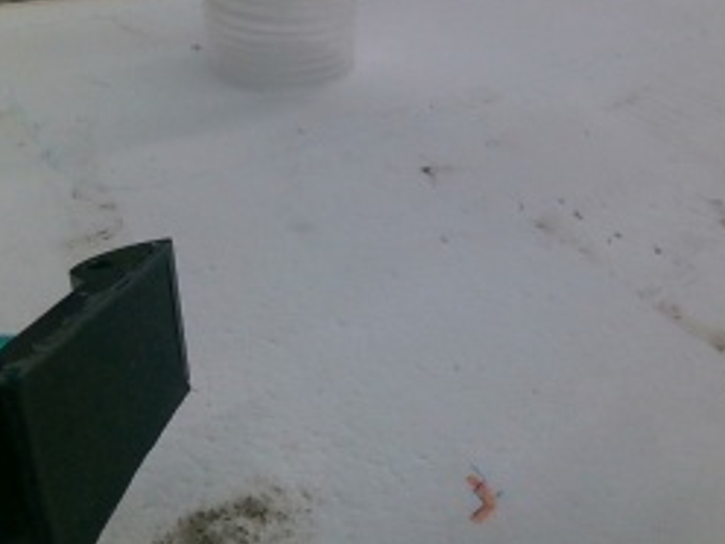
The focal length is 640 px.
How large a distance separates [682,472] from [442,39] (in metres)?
0.282

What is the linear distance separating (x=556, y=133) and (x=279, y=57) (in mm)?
129

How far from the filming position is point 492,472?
0.146m

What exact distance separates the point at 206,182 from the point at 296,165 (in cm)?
3.5

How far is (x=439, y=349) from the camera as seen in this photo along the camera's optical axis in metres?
0.176

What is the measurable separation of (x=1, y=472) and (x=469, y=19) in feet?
1.264

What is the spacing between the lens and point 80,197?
222mm

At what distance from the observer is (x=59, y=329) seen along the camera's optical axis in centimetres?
7.3

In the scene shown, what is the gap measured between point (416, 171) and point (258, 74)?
95 mm

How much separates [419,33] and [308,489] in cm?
29.7

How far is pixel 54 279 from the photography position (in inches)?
7.49

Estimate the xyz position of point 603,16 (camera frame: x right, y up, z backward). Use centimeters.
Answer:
(16.4, 17.4, -41.6)

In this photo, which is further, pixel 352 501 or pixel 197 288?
pixel 197 288

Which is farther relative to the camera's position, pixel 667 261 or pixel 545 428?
pixel 667 261

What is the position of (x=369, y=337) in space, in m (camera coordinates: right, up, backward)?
(0.002, -0.018, -0.178)

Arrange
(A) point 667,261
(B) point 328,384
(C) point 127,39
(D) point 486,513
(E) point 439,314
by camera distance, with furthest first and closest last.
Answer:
(C) point 127,39, (A) point 667,261, (E) point 439,314, (B) point 328,384, (D) point 486,513

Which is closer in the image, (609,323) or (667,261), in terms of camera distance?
(609,323)

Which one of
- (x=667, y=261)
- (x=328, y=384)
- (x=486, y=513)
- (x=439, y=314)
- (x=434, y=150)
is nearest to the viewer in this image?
(x=486, y=513)

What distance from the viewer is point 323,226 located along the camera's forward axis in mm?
217

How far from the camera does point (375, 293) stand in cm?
19.2

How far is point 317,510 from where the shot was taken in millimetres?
138

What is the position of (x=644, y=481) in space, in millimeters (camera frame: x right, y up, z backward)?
(67, -49, -146)

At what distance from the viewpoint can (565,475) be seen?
14.7 cm
